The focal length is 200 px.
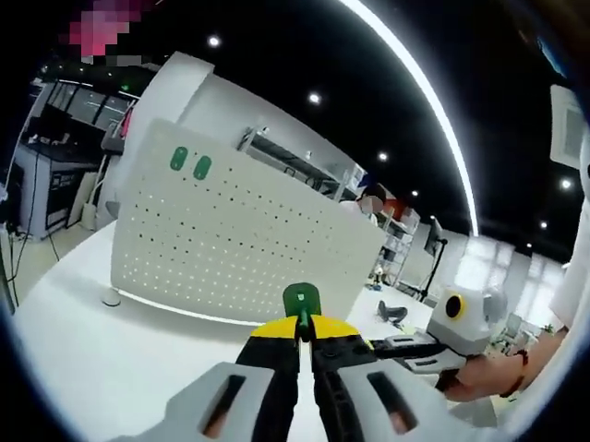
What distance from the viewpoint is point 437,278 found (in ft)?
14.483

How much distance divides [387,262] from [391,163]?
2.295 metres

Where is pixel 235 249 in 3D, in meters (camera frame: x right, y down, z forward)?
(-0.123, 0.059, 0.390)

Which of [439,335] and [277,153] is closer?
[439,335]

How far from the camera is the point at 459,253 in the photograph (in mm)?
4146

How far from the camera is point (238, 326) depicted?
0.414 meters

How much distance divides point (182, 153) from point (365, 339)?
75.2cm

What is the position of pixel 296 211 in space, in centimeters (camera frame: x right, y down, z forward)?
(0.4, -2.1, 43.7)

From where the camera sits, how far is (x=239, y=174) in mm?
362

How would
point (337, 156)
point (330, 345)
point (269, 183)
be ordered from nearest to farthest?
point (330, 345)
point (269, 183)
point (337, 156)

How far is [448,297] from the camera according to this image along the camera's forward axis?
14.4 cm

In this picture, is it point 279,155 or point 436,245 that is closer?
point 436,245

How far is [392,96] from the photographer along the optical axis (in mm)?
1925

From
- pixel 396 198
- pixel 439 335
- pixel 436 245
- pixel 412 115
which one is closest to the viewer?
pixel 439 335

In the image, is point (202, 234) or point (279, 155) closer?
point (202, 234)

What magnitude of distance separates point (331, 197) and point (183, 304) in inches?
130.07

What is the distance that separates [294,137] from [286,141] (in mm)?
164

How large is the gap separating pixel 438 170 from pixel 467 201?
3.128 ft

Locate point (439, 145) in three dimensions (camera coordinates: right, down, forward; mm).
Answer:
(2279, -1227, 2308)

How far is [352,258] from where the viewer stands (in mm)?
555

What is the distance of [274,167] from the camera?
2910 millimetres

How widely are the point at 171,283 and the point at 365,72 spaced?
2634 mm

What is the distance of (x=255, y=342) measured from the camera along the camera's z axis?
2.96 inches
